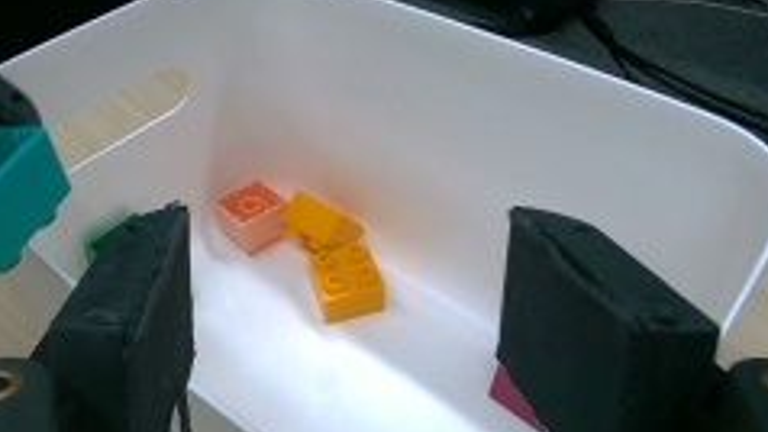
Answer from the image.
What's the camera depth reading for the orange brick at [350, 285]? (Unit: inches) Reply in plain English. Maybe 13.7 inches.
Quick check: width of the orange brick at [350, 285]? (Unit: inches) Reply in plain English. Around 1.2 inches, I'd say.
